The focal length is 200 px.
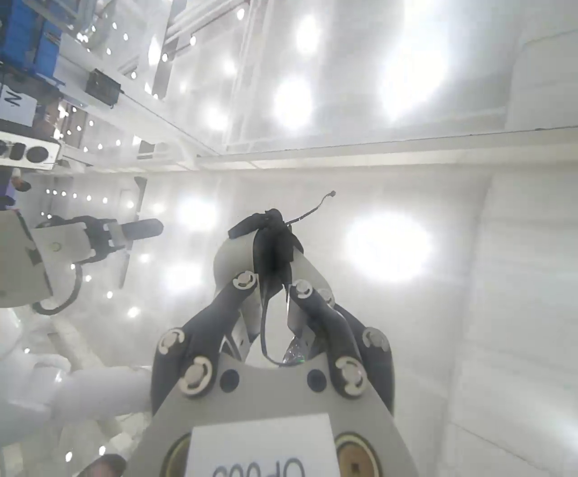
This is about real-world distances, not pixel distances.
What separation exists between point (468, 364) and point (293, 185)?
18.558 ft

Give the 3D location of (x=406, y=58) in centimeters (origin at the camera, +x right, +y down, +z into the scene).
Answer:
(253.9, -354.3, 398.4)

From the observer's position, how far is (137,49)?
4.807m

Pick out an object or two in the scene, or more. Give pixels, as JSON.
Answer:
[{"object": "zip tie", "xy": [311, 212]}]

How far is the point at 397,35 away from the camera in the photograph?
398.2 cm

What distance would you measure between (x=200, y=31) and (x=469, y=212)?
826.9cm

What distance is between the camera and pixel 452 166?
4.412 meters

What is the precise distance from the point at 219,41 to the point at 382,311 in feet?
27.102

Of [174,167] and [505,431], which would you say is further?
[174,167]

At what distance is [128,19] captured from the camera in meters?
4.401

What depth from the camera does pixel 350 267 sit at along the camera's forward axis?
16.528ft

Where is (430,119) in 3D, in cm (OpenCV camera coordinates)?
(305.9, -235.4, 404.7)

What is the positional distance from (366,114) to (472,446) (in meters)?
7.423

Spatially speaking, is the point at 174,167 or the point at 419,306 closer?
the point at 419,306

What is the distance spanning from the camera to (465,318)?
13.983 ft

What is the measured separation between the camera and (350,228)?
16.572 feet

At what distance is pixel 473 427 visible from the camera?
4230mm

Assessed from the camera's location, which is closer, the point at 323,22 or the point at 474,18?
the point at 474,18
